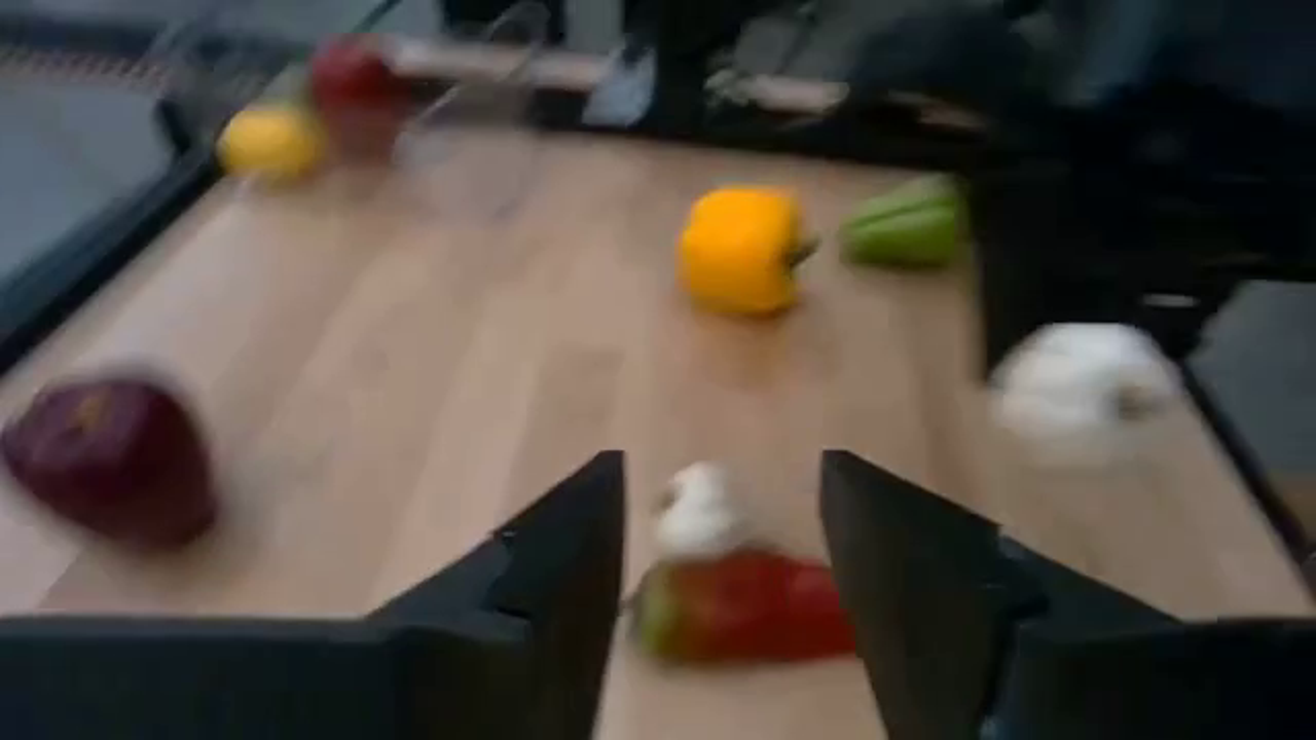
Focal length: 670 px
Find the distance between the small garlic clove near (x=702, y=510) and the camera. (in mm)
302
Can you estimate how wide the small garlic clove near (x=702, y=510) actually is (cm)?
3.9
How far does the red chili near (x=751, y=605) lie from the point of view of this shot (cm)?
28.1
